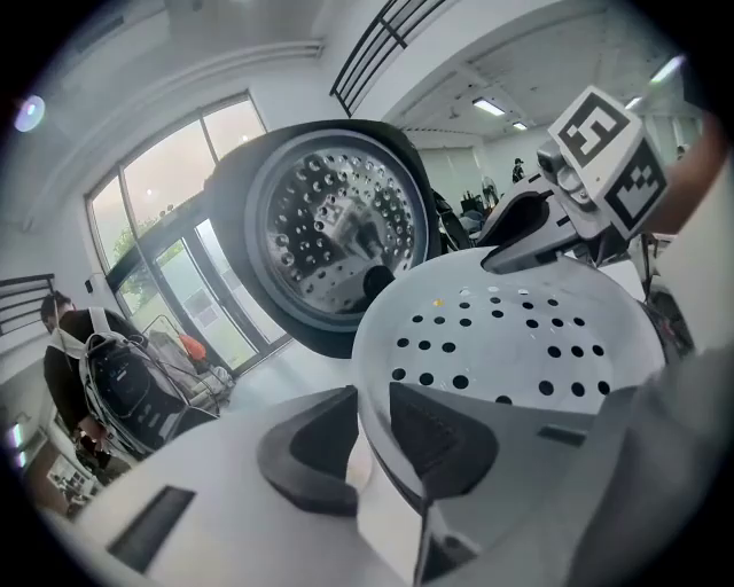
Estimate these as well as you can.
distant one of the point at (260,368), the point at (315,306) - The point at (260,368)
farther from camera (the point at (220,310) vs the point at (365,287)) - The point at (220,310)
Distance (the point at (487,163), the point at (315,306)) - 672 cm
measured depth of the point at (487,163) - 394 cm
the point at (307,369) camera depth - 192 cm
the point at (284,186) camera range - 13 cm
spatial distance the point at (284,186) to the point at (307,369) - 214 cm
